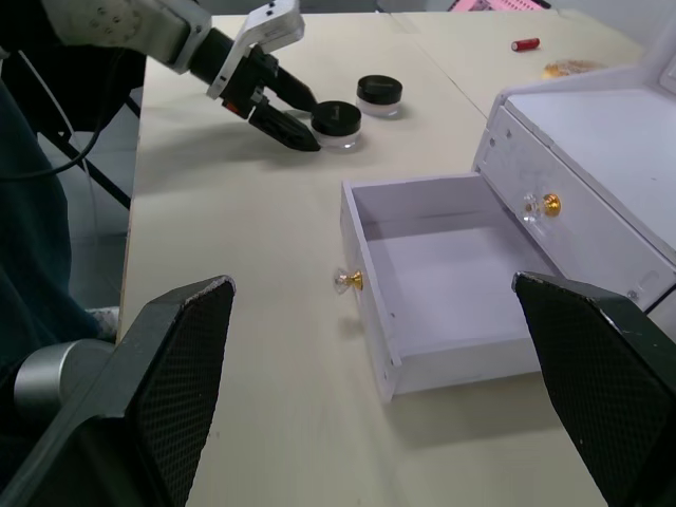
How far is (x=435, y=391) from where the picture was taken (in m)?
0.259

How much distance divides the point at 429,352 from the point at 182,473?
0.161m

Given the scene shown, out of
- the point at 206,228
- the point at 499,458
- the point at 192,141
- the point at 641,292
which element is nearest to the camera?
the point at 641,292

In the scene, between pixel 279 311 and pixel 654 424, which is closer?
pixel 654 424

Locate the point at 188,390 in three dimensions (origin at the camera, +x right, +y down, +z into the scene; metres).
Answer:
(-0.027, 0.024, 0.072)

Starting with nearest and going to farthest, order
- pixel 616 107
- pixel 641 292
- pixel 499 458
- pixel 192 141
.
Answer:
pixel 641 292 → pixel 499 458 → pixel 616 107 → pixel 192 141

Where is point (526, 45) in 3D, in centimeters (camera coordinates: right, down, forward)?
(29.1, -32.5, 64.5)

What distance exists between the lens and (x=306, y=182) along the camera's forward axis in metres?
0.390

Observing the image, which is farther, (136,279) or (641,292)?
(136,279)

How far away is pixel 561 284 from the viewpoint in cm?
8.7

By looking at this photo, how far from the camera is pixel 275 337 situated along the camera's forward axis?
0.277m

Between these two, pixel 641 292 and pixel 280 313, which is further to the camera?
pixel 280 313

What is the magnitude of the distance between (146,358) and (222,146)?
39.0cm

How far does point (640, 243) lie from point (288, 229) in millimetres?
240

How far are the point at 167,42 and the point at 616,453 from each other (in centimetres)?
42.3

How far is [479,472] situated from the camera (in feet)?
0.746

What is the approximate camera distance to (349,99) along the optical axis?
0.501m

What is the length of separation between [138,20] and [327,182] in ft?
0.696

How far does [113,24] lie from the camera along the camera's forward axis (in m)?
0.343

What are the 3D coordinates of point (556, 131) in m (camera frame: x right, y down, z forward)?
(0.128, -0.072, 0.245)

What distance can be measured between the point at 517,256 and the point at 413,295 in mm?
87

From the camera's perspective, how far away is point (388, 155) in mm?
430

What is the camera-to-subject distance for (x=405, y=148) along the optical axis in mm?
441
